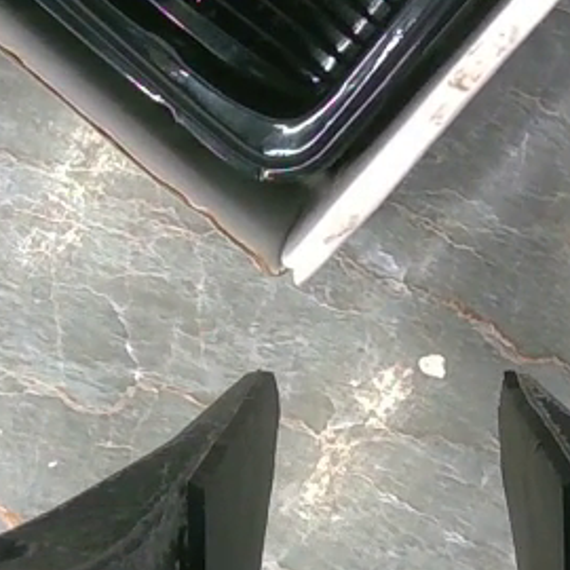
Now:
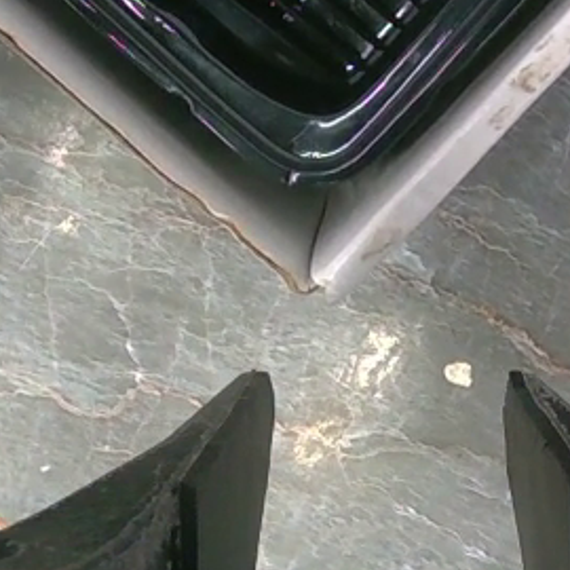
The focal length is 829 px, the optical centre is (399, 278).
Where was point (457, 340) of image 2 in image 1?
[430, 334]
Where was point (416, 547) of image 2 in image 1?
[399, 533]
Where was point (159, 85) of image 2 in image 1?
[145, 95]
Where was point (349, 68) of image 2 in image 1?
[315, 80]
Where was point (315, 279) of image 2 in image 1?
[284, 263]
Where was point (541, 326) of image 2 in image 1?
[507, 318]
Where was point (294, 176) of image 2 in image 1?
[265, 172]
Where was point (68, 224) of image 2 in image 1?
[72, 235]
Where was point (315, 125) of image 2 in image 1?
[284, 129]
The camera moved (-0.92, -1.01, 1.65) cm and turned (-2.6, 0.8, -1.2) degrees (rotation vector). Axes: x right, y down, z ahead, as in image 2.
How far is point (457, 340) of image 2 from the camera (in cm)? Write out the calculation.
In image 1: (430, 334)
Lens distortion: small
Without the rotation = (430, 334) rotated by (2.6, -0.8, 1.2) degrees = (418, 297)
Parallax in y = 297 - 340 = -43 px
Pixels from centre = 297 - 278 = 19 px
Depth = (focal length * move down - pixels from centre * move ahead) / parallax = (829 * (-1.01) - 19 * 1.65) / (-43) = (-837.29 - 31.35) / (-43) = -868.64 / (-43) = 20.2 cm
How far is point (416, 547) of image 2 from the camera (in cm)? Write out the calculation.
In image 1: (399, 533)
Lens distortion: small
Without the rotation = (399, 533) rotated by (2.6, -0.8, 1.2) degrees = (383, 492)
Parallax in y = 492 - 547 = -55 px
Pixels from centre = 492 - 278 = 214 px
Depth = (focal length * move down - pixels from centre * move ahead) / parallax = (829 * (-1.01) - 214 * 1.65) / (-55) = (-837.29 - 353.1) / (-55) = -1190.39 / (-55) = 21.6 cm
